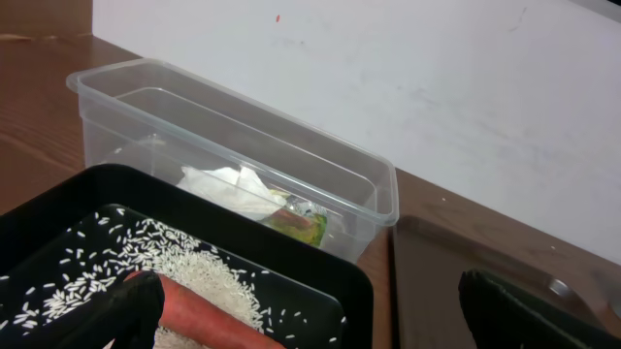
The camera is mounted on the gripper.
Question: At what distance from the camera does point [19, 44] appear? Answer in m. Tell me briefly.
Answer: It's roughly 0.503 meters from the lens.

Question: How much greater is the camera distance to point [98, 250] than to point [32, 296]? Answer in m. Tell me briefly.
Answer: Depth difference is 0.044 meters.

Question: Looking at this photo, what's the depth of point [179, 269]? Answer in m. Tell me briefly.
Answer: Approximately 0.269 meters.

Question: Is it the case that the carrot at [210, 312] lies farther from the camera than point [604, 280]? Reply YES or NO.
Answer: NO

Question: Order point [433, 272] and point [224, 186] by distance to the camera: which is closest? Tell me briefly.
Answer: It's point [224, 186].

